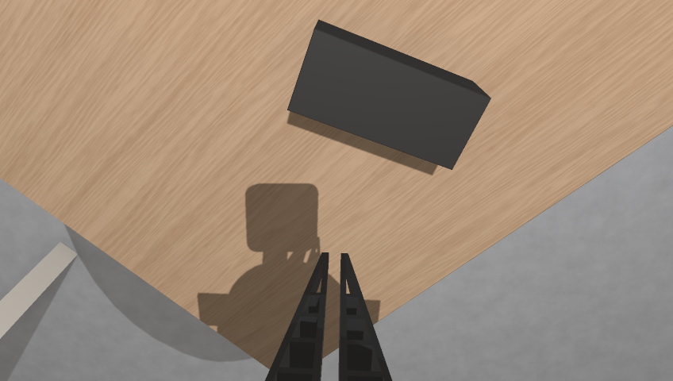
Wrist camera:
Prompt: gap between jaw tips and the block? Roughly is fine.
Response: Approximately 12 centimeters.

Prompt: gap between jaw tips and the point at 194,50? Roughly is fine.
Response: Approximately 19 centimeters.

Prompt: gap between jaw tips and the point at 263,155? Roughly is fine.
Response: Approximately 17 centimeters.

